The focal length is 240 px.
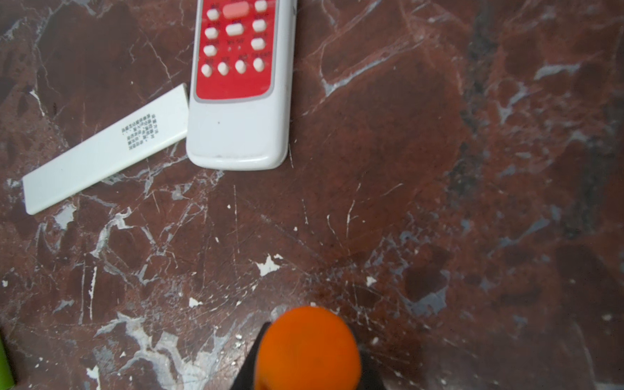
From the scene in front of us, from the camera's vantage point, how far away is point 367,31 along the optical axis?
0.120 meters

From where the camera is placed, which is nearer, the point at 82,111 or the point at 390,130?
the point at 390,130

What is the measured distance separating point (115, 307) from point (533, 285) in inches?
8.68

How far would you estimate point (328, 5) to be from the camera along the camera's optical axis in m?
0.126

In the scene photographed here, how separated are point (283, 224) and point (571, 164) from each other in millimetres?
122

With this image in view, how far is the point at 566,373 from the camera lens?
0.093m

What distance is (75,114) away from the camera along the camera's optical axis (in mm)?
167

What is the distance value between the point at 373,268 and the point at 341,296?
2.0 cm

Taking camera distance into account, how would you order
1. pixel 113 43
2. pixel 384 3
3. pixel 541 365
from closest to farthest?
1. pixel 541 365
2. pixel 384 3
3. pixel 113 43

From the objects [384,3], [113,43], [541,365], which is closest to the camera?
[541,365]

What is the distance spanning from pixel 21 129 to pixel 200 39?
182 mm

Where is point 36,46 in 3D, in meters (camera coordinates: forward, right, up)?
(0.183, -0.219, 0.111)

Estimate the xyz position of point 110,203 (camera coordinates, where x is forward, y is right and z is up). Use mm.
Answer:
(153, -134, -5)

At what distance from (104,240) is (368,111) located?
0.181m

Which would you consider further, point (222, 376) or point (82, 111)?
point (82, 111)

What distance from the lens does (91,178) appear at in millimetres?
153

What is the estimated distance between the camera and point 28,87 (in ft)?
0.597

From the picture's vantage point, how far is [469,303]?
0.102 m

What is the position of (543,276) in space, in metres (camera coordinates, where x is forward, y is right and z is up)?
(0.097, 0.091, -0.030)

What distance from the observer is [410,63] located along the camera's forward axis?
0.374 feet

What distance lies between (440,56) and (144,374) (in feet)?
0.743

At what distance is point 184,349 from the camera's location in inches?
5.22

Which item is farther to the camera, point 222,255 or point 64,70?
point 64,70
